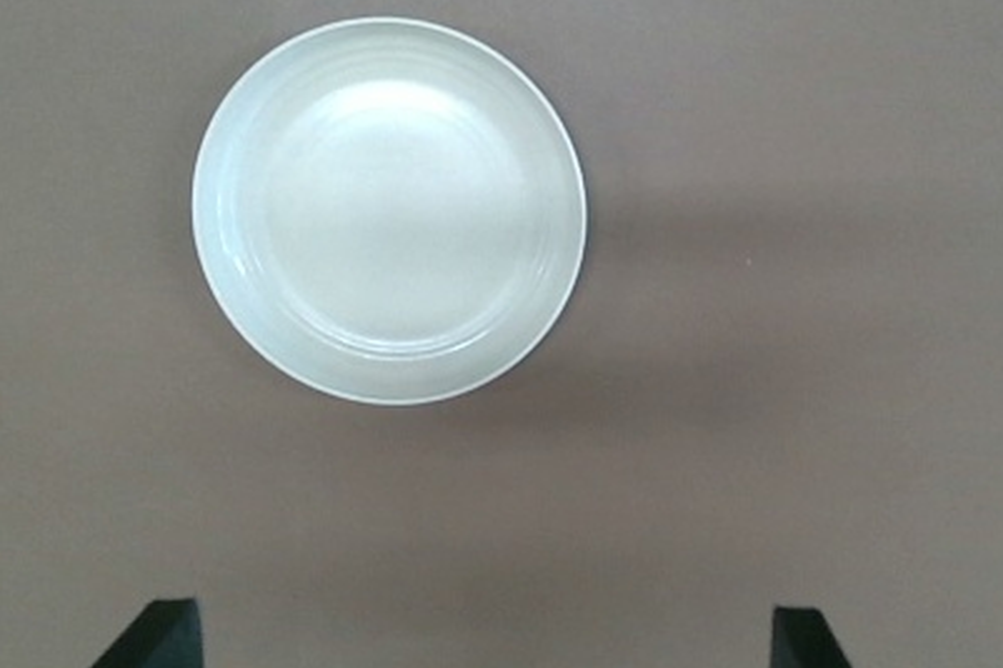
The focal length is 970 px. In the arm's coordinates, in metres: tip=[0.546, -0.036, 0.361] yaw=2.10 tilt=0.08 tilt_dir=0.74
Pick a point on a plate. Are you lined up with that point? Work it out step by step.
Plate: at (388, 196)
Going straight down, the gripper lands at: (520, 257)
Offset right in the image ≈ -0.069 m
Offset up in the image ≈ 0.033 m
Image right, in the arm's axes = (cos(yaw), sin(yaw)) = (cos(2.10), sin(2.10)) = (-0.505, 0.863)
Image up, in the arm's axes = (-sin(yaw), cos(yaw)) = (-0.863, -0.505)
Move = offset right × image right + offset up × image up = -0.069 × (-0.505, 0.863) + 0.033 × (-0.863, -0.505) = (0.006, -0.076) m
Goal = tip + move = (0.546, -0.036) + (0.006, -0.076) = (0.552, -0.112) m
Length of the move = √(0.006² + (-0.076)²) = 0.076 m
Lined up (within 0.02 m)? 0.076 ≥ 0.02, so no
